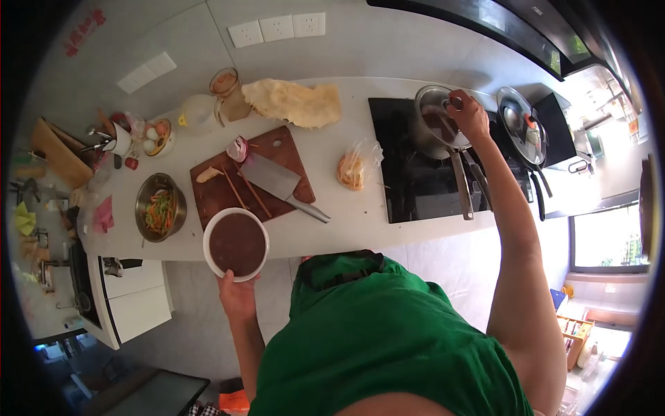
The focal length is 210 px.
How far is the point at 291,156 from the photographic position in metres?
0.602

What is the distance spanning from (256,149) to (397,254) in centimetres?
114.6

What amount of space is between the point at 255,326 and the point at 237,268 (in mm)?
128

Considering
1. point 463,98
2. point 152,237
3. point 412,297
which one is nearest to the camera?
point 412,297

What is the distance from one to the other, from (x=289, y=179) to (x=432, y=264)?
1.299 metres

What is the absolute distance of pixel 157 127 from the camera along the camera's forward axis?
0.517m

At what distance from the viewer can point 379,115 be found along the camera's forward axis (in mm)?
645

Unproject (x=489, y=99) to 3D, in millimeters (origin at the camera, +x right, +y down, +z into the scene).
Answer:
(782, -540, 737)

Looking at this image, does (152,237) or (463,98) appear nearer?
(463,98)

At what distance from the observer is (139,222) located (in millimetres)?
479

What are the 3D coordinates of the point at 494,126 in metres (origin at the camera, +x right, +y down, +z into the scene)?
(0.631, -0.316, 0.603)

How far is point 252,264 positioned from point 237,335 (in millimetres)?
152

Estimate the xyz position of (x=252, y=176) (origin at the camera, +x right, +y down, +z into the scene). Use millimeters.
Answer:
(-226, -91, 580)

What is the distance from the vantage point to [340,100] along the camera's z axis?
2.141 ft

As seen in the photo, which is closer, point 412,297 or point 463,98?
point 412,297

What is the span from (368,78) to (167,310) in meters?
1.980

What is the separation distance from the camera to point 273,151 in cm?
60.3

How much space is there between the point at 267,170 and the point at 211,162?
0.627 ft

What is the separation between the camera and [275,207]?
0.575 metres

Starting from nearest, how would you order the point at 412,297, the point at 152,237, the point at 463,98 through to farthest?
1. the point at 412,297
2. the point at 463,98
3. the point at 152,237

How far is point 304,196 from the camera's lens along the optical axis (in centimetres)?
58.3

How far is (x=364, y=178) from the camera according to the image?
1.936ft

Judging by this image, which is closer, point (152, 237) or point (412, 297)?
point (412, 297)
